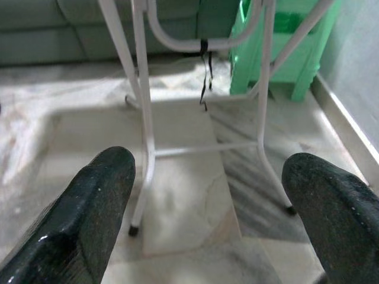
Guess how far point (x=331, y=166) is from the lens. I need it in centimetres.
8.2 centimetres

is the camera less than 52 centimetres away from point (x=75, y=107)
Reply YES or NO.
NO

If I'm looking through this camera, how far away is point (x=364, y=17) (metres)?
0.814 metres

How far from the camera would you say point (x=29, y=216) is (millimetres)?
760 millimetres

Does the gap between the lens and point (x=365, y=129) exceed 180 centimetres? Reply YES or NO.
NO

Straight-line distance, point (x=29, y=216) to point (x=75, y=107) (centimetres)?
48.9 centimetres

